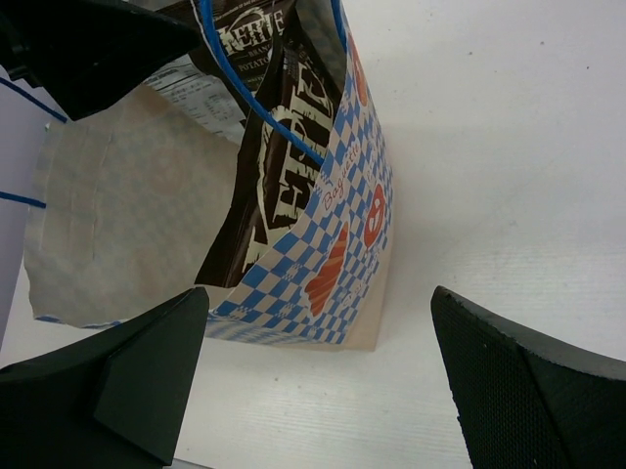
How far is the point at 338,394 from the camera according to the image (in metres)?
0.434

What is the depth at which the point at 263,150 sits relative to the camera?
0.235 metres

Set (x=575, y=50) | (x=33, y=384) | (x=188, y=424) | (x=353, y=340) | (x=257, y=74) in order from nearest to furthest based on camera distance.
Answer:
1. (x=33, y=384)
2. (x=257, y=74)
3. (x=353, y=340)
4. (x=575, y=50)
5. (x=188, y=424)

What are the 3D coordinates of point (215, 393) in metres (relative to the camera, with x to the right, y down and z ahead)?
(-0.137, 0.199, 0.498)

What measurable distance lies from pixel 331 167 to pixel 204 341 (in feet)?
1.311

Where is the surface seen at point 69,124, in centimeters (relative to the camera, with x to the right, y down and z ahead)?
(-20.7, -9.6, 31.4)

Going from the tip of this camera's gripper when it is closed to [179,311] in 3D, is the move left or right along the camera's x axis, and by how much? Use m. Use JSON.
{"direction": "left", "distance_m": 0.042}

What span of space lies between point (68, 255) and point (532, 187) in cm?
43.9

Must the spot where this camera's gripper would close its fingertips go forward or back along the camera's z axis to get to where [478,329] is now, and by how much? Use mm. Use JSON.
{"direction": "back", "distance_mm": 46}

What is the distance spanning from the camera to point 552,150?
0.403 meters

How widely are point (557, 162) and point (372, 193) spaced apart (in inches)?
9.67

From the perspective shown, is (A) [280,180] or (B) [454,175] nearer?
(A) [280,180]

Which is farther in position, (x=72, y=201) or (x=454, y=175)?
(x=454, y=175)

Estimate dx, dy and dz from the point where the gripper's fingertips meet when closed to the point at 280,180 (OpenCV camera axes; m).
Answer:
(-0.024, -0.056, 0.093)

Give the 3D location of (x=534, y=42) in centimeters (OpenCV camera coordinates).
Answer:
(24.5, -22.7, 43.5)

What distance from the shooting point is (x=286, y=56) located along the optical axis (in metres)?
0.244

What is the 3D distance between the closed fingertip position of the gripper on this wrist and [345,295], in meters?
0.159

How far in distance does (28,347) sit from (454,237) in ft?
2.402

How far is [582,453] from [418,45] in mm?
523

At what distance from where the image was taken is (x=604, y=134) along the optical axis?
1.267 ft

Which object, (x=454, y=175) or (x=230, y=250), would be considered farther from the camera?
(x=454, y=175)

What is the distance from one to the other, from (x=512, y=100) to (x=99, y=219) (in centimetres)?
44.4

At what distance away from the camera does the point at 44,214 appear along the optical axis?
0.959 feet

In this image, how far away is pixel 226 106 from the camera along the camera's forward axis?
13.51 inches

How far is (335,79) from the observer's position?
279mm

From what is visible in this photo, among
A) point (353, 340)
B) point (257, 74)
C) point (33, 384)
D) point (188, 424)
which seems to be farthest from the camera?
point (188, 424)

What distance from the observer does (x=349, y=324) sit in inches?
13.43
